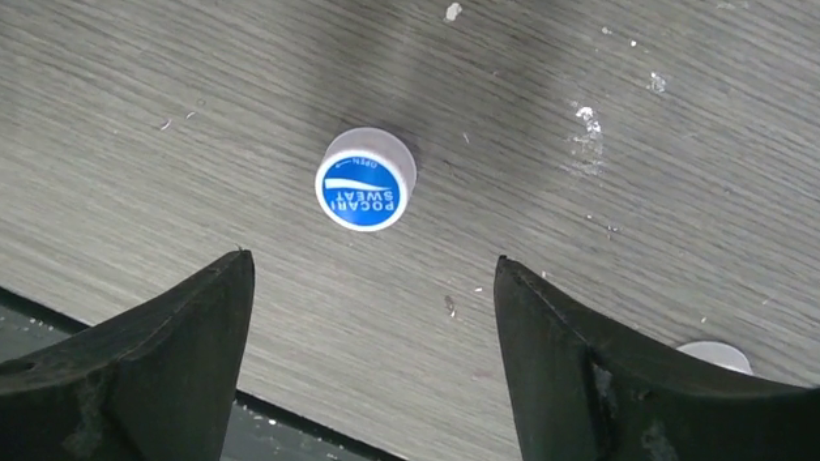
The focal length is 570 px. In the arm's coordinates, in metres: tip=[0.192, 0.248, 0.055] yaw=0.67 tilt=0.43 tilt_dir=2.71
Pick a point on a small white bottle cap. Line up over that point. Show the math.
Small white bottle cap: at (364, 183)
Where the gripper would land: (391, 214)
Error right in the picture ≈ -0.008 m
Error up in the picture ≈ 0.010 m
Picture right, in the arm's axes = (cos(yaw), sin(yaw)) = (cos(0.67), sin(0.67)) = (0.784, 0.621)
Picture up, in the arm's axes = (-sin(yaw), cos(yaw)) = (-0.621, 0.784)
Move = error right * picture right + error up * picture up = -0.008 * (0.784, 0.621) + 0.010 * (-0.621, 0.784) = (-0.012, 0.003) m
Goal = tip + move = (0.192, 0.248) + (-0.012, 0.003) = (0.180, 0.251) m
Distance to move = sqrt((-0.012)^2 + 0.003^2) = 0.012 m
Lined up to begin with (within 0.02 m)? 0.012 < 0.02, so yes
